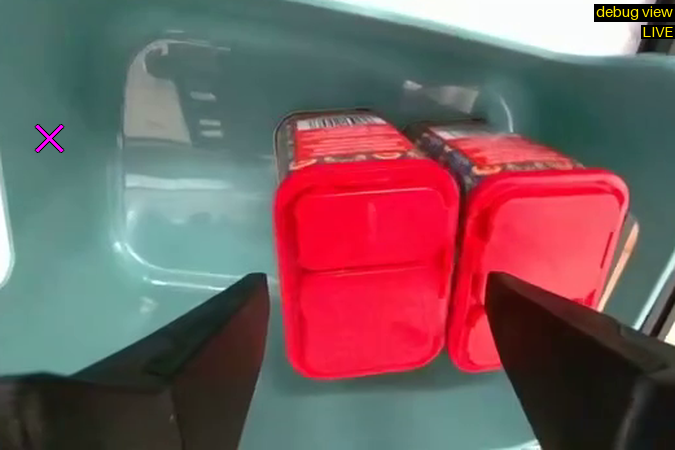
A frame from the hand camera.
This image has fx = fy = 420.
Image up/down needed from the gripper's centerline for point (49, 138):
up
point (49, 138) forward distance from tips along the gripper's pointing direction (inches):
1.9
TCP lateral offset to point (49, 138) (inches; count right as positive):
-4.3
